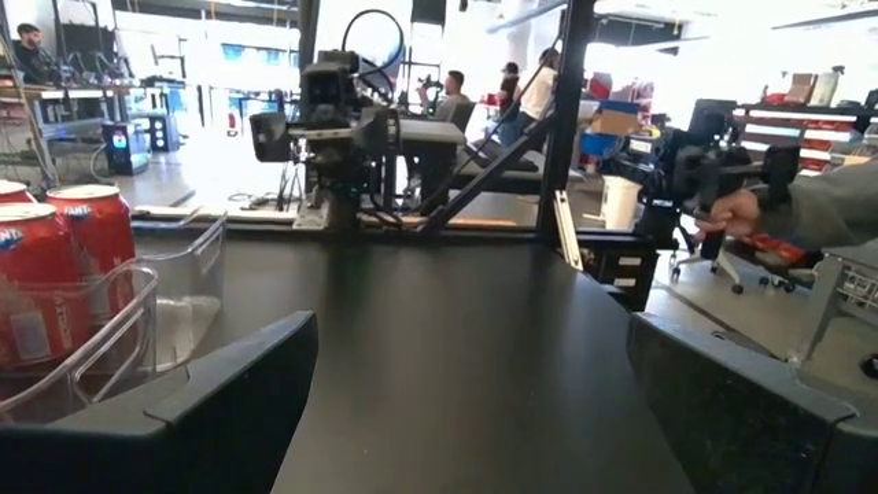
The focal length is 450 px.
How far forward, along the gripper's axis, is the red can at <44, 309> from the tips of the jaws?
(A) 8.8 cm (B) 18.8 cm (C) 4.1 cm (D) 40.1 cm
(B) 18.8 cm
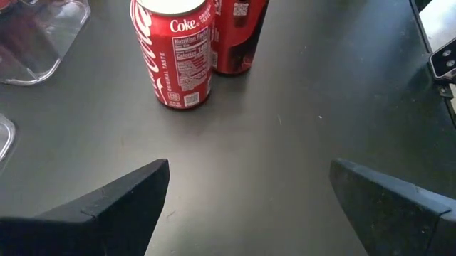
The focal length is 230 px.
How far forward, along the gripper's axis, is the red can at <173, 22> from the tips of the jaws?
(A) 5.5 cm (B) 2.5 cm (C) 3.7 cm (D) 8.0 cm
(D) 8.0 cm
